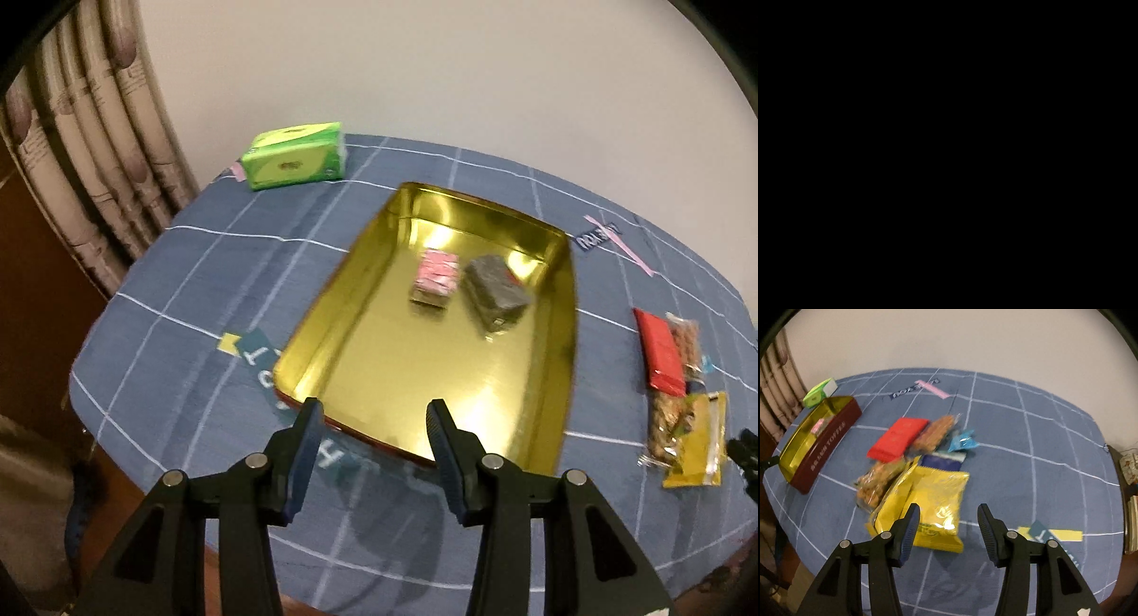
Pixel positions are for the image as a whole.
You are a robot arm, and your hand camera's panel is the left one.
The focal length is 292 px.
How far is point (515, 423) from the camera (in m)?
0.187
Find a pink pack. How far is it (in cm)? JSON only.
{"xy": [437, 274], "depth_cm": 22.9}
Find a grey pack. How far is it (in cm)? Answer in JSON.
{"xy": [495, 291], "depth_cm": 21.6}
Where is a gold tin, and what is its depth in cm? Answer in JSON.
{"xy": [564, 332], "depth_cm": 19.0}
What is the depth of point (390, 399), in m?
0.203
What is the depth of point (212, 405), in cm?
19.7
